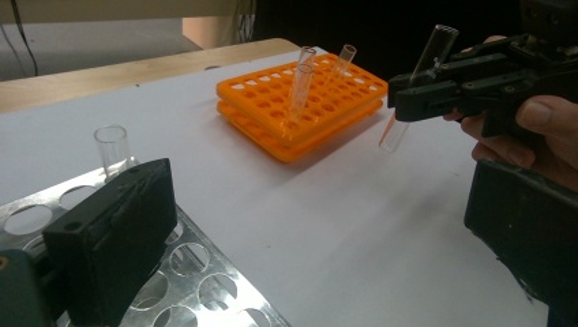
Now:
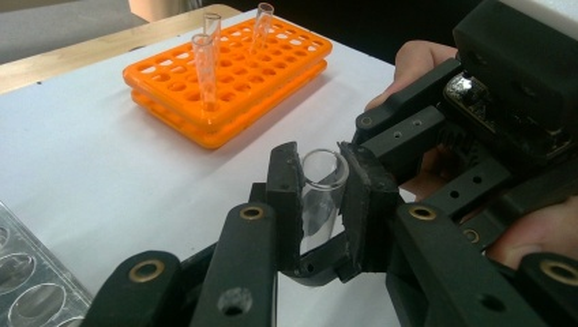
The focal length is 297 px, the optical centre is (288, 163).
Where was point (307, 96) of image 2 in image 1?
[363, 129]
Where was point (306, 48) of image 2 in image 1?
[368, 87]
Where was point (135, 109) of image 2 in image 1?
[216, 119]
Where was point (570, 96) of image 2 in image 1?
on the gripper
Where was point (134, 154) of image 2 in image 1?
[216, 157]
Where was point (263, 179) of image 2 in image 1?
[330, 194]
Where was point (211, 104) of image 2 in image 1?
[293, 123]
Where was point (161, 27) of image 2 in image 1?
[233, 52]
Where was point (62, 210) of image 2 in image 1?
hidden
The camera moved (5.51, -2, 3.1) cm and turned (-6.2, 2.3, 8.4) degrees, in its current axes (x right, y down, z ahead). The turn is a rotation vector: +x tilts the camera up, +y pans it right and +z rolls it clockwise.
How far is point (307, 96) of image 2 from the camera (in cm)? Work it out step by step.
Match in image 1: (363, 129)
Lens distortion: small
Corrected for the turn = (363, 129) rotated by (6.2, -2.3, -8.4) degrees = (344, 87)
Shift in x = 344 - 307 = 37 px
Pixels from centre = 344 - 288 = 56 px
Depth = (focal length * move right - pixels from centre * move ahead) / shift = (297 * 5.51 - 56 * 3.1) / 37 = (1636.47 - 173.6) / 37 = 1462.87 / 37 = 39.5 cm
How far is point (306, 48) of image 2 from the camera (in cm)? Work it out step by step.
Match in image 1: (368, 87)
Lens distortion: small
Corrected for the turn = (368, 87) rotated by (6.2, -2.3, -8.4) degrees = (343, 42)
Shift in x = 343 - 306 = 37 px
Pixels from centre = 343 - 288 = 55 px
Depth = (focal length * move right - pixels from centre * move ahead) / shift = (297 * 5.51 - 55 * 3.1) / 37 = (1636.47 - 170.5) / 37 = 1465.97 / 37 = 39.6 cm
